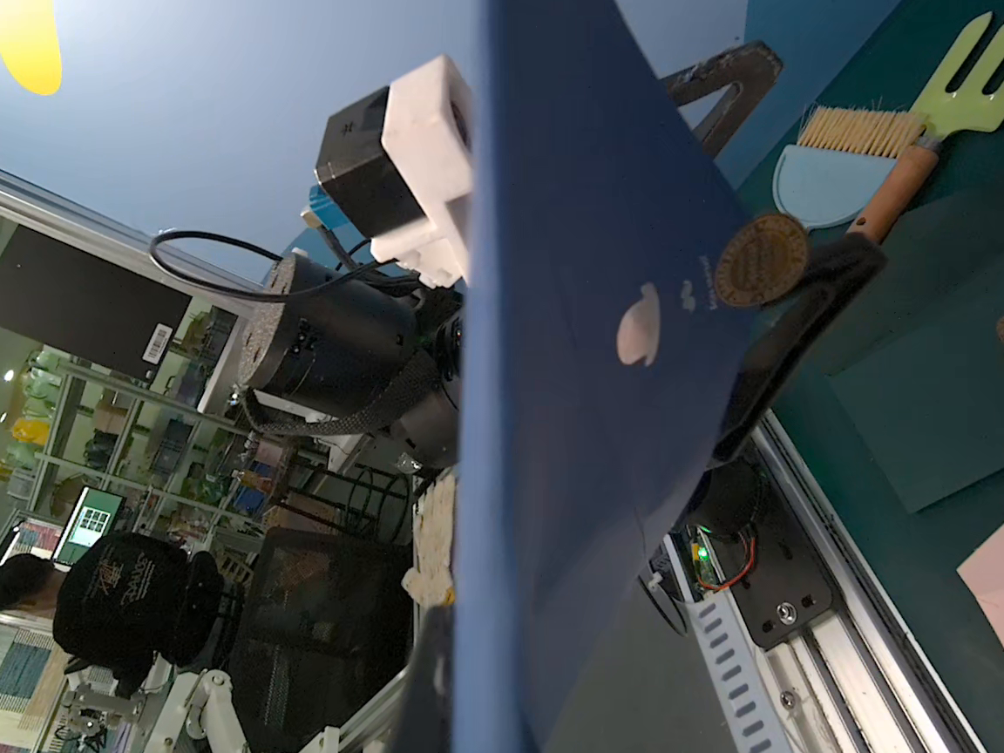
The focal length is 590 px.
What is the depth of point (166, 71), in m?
0.586
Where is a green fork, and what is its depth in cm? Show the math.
Position in the image: (952, 109)
Opposite edges: (922, 91), (979, 131)
Size in the image = sqrt((979 - 922)^2 + (131 - 91)^2) = 70 px
Real size ≈ 5.6 cm
Depth = focal length * real size / size in the image = 590 * 5.6 / 70 = 47.2 cm
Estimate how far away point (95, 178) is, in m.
0.646
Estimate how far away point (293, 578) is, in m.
1.629
